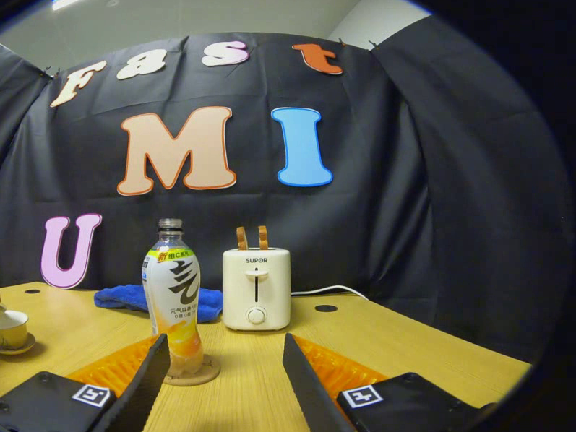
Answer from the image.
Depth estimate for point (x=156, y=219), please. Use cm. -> 63.5
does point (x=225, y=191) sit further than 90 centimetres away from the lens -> No.
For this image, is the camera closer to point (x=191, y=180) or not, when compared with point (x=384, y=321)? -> No.
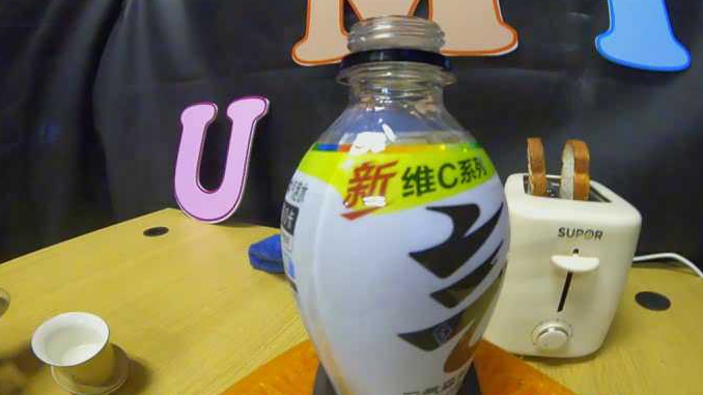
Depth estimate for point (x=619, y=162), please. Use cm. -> 37.6
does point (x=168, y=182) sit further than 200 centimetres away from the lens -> No.
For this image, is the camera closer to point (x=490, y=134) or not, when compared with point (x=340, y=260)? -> No.
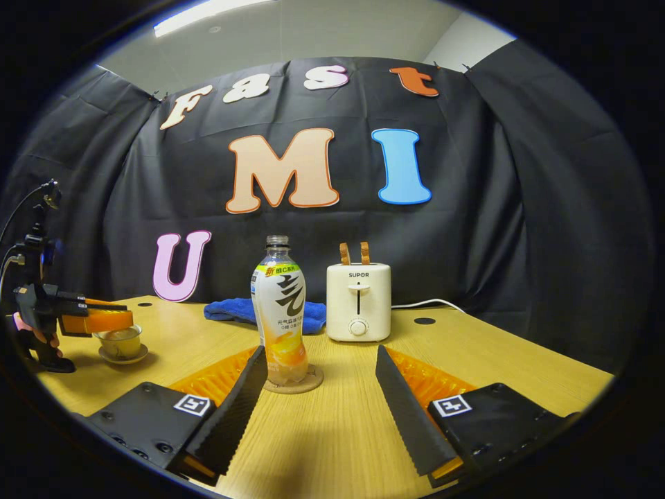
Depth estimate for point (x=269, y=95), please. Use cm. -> 72.5
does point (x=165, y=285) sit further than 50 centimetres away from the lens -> Yes.
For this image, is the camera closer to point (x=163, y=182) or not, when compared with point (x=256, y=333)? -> No.
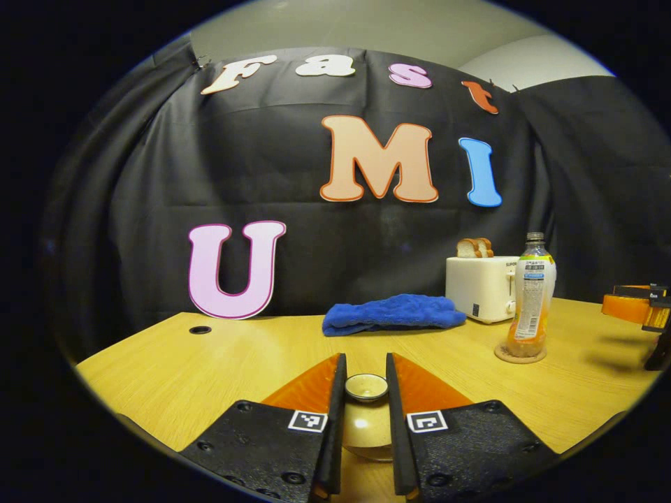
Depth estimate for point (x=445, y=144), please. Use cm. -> 62.6
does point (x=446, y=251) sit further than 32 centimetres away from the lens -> Yes.
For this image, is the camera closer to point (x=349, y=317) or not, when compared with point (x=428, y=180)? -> Yes.
